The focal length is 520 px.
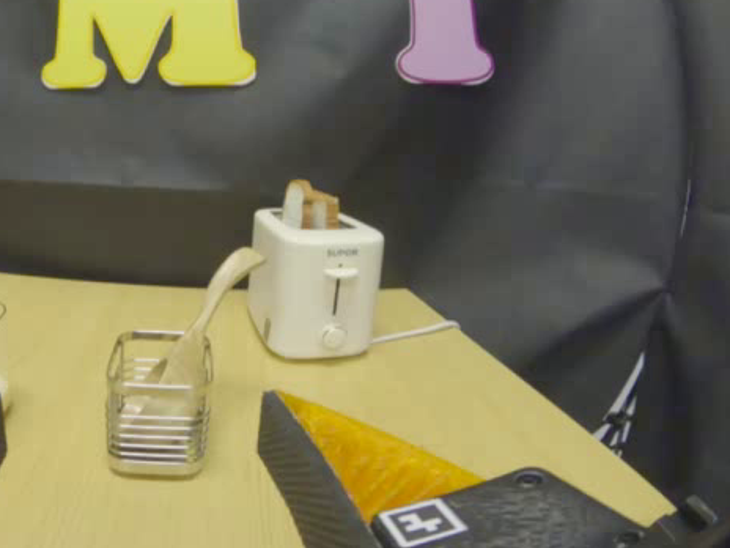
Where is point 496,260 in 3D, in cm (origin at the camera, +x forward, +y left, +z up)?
(83.2, -21.9, 1.9)

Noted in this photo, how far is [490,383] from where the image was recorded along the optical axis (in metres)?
0.57

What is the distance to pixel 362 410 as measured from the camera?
19.05 inches

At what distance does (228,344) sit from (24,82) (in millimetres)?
566

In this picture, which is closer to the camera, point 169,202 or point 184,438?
point 184,438

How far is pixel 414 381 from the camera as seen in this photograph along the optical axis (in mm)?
557

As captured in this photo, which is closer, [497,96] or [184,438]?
[184,438]

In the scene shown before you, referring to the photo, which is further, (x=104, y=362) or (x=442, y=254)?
(x=442, y=254)

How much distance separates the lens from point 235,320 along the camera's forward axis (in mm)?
677

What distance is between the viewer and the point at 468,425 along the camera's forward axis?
475 millimetres

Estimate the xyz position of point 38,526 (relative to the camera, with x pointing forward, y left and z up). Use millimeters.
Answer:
(244, 176, -191)

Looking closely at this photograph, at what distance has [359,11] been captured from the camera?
66.2cm

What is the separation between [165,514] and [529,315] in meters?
0.69

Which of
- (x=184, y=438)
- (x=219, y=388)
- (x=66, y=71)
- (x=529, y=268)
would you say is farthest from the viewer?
(x=529, y=268)

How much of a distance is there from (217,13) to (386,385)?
60.5cm

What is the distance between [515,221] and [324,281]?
40.8 cm

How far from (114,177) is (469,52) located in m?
0.58

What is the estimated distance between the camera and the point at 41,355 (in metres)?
0.47

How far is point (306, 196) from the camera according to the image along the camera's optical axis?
619 mm

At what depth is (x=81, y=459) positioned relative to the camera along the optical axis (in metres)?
0.32

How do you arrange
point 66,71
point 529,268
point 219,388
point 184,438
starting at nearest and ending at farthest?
1. point 184,438
2. point 219,388
3. point 66,71
4. point 529,268

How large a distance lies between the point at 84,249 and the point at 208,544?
0.62m

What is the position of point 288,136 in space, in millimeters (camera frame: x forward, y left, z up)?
(711, 101, 220)
